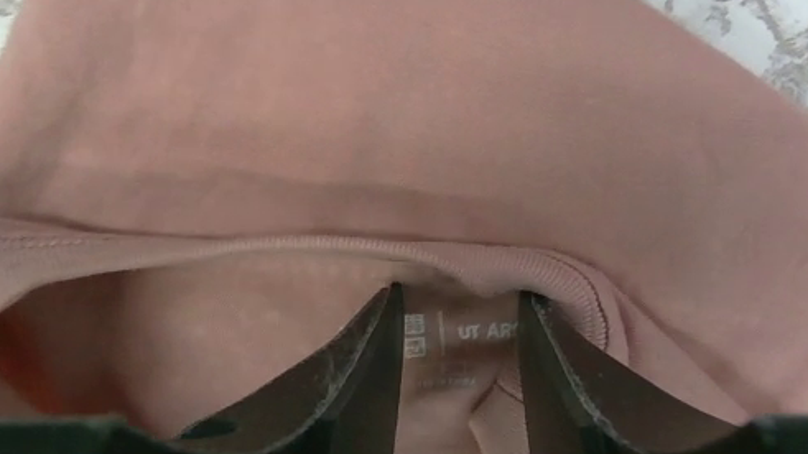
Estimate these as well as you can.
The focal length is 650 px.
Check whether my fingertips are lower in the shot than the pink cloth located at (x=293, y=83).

yes

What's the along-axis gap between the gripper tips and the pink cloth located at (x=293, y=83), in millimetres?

26 millimetres

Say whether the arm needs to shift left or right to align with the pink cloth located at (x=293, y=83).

left

